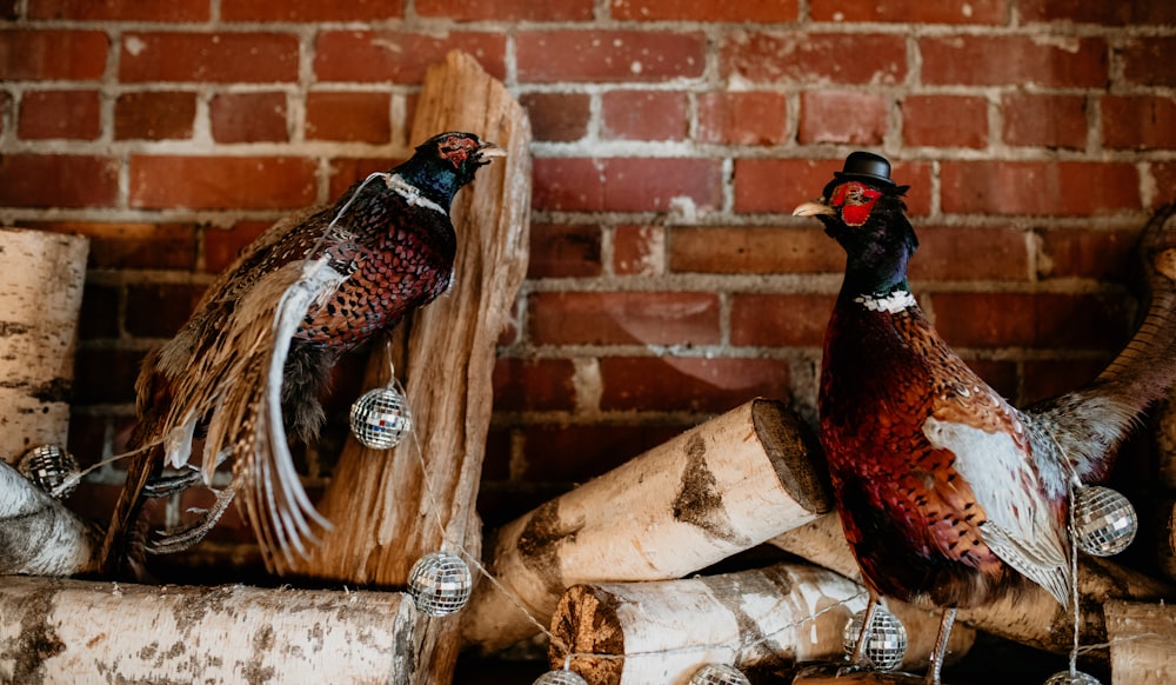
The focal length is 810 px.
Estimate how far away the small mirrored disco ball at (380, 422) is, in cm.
97.1
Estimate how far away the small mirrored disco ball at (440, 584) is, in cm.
89.8
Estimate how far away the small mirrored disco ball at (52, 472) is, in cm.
102.0
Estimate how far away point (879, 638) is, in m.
0.921
